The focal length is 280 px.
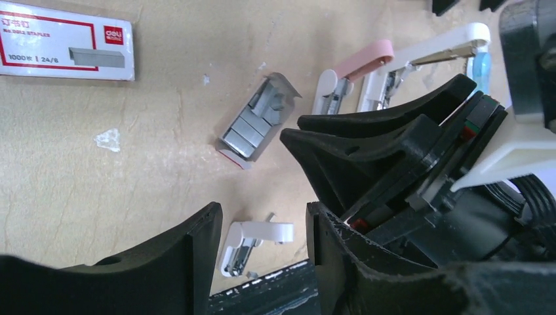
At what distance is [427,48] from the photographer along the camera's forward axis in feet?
0.895

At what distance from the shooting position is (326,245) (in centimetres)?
9.8

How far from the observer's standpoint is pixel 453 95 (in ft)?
0.446

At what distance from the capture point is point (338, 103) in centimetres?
29.8

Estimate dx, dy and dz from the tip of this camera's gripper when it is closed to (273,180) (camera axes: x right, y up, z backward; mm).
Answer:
(-1, 4, -155)

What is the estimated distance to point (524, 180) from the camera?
13.0cm

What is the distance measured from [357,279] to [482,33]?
0.277 meters

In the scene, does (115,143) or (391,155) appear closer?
(391,155)

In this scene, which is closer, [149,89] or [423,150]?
[423,150]

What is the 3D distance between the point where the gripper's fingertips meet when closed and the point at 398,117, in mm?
90

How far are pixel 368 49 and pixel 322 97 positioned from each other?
0.066m

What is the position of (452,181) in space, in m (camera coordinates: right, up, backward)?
(0.070, -0.009, -0.115)

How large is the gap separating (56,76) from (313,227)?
169mm

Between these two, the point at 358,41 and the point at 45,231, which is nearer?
the point at 45,231

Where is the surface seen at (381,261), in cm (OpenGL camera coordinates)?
(2.6, -2.6, -7.3)

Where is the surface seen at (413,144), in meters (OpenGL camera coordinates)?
(0.054, 0.006, -0.116)

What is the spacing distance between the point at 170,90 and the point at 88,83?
0.053 meters

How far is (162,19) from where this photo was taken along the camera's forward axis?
0.197 metres

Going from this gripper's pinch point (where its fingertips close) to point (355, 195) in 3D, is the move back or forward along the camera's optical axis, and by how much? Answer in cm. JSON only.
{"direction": "forward", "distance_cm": 2.7}

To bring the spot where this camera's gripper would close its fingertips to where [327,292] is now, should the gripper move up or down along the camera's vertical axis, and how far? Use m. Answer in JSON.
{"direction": "down", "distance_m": 0.020}

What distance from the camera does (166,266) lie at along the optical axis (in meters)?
0.072

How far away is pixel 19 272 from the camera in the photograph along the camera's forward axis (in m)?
0.035

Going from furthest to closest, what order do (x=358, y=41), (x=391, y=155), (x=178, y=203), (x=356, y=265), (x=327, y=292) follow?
(x=358, y=41), (x=178, y=203), (x=391, y=155), (x=327, y=292), (x=356, y=265)

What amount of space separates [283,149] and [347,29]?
144mm

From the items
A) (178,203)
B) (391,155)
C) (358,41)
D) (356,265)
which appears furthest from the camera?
(358,41)

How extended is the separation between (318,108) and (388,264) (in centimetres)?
24.5

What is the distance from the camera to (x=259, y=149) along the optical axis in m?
0.269
